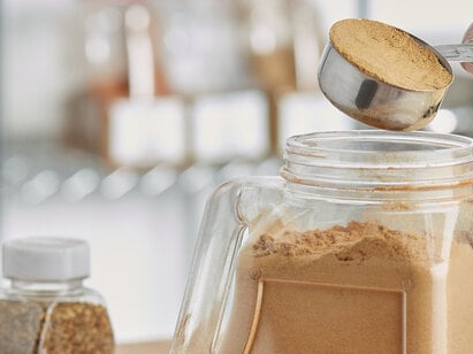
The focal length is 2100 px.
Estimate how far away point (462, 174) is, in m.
1.075
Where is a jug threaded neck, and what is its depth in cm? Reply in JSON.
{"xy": [382, 162], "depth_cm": 105.7}
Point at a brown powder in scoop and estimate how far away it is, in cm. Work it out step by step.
Position in the image: (389, 54)
Edges: (330, 29), (450, 82)
Apparent size = √((450 - 330)² + (82 - 29)²) = 131 px
Physical size ≈ 6.8 cm
Depth = focal length · physical size / apparent size = 2100 · 6.8 / 131 = 109.0 cm
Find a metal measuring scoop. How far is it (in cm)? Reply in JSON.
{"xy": [389, 95], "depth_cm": 106.9}
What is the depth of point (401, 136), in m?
1.122
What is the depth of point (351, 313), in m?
1.052
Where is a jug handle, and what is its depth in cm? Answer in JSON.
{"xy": [216, 271], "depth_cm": 111.7}
